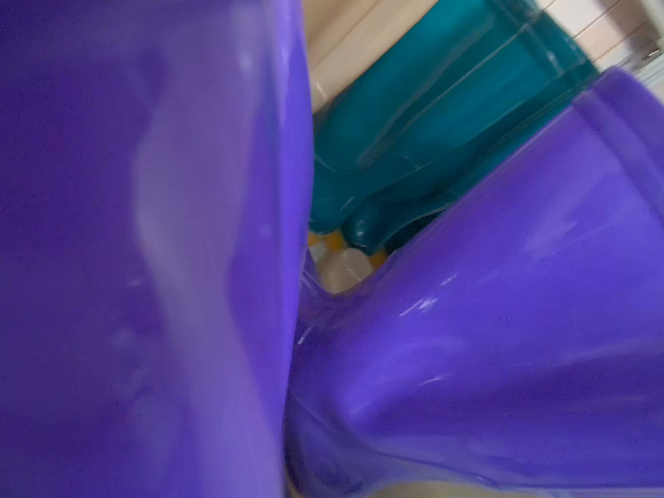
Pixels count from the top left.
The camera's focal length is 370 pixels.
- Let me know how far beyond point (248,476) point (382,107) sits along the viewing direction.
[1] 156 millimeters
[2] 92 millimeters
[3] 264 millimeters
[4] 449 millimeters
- [3] 264 millimeters
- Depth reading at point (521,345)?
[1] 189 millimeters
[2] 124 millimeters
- [1] 189 millimeters
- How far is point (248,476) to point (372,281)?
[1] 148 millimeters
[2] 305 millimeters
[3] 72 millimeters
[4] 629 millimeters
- [1] 148 millimeters
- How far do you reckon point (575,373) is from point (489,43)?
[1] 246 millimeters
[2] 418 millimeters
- [1] 246 millimeters
